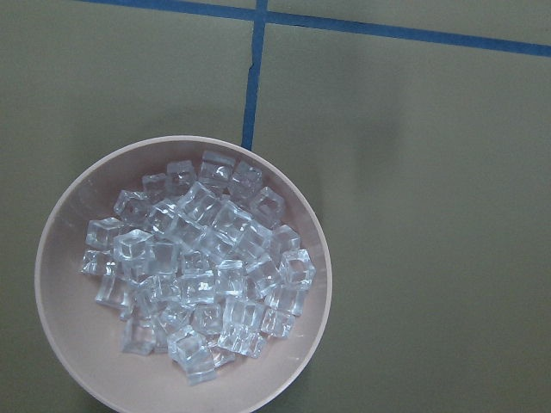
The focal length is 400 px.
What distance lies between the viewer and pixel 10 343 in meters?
0.366

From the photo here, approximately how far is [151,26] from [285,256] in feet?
0.771

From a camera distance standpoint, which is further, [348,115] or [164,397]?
[348,115]

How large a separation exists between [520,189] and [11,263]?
1.554 ft

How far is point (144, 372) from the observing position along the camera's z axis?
12.34 inches

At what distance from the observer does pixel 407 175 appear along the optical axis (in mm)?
366

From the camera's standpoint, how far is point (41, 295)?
0.270m

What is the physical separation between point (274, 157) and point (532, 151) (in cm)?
23.9

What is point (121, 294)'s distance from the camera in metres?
0.322

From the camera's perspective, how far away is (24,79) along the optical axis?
1.158ft

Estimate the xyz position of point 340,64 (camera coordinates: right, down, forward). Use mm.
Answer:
(58, -127, 359)

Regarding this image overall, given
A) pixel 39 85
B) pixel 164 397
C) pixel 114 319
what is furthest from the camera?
pixel 39 85

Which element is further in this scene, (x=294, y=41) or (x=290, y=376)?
(x=294, y=41)

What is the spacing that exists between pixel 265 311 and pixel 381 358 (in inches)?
5.35

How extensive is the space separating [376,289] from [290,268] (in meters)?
0.105

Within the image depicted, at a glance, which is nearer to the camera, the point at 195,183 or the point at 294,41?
the point at 195,183

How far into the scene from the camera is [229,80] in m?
0.358

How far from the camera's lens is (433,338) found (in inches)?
14.77

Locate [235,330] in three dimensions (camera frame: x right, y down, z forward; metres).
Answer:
(-0.033, 0.100, 0.317)

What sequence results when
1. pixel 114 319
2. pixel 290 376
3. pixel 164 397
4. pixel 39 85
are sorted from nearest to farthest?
pixel 290 376, pixel 164 397, pixel 114 319, pixel 39 85

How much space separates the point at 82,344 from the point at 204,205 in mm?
135

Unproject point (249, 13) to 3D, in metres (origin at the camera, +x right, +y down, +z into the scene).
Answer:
(-0.024, -0.171, 0.354)

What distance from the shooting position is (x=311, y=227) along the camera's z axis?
28.4 cm
